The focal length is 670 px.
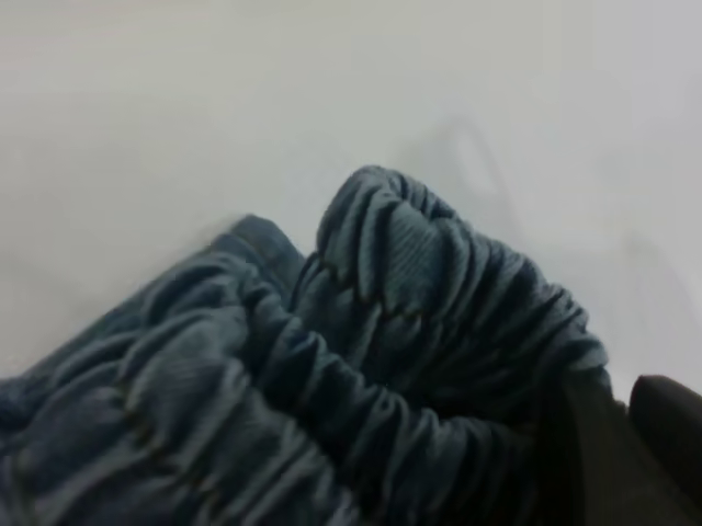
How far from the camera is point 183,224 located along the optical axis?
0.308 meters

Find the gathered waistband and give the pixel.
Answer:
(439, 297)

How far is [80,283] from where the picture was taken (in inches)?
10.98

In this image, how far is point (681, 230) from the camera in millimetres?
454

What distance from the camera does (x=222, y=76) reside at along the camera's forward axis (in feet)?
1.132

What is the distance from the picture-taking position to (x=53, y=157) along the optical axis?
292 mm

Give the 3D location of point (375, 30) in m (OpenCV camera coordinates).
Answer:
(0.010, -0.144, 0.404)

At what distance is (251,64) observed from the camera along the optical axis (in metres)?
0.356

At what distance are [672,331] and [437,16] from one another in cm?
24.5

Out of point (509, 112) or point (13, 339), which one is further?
point (509, 112)

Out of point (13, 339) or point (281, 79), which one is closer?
point (13, 339)

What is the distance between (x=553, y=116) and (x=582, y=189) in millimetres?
54

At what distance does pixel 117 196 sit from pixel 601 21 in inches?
15.32

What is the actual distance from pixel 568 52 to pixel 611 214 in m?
0.129

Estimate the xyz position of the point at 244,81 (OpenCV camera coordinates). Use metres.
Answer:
(-0.059, -0.098, 0.350)

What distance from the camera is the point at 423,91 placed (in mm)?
403

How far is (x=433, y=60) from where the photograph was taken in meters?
0.416
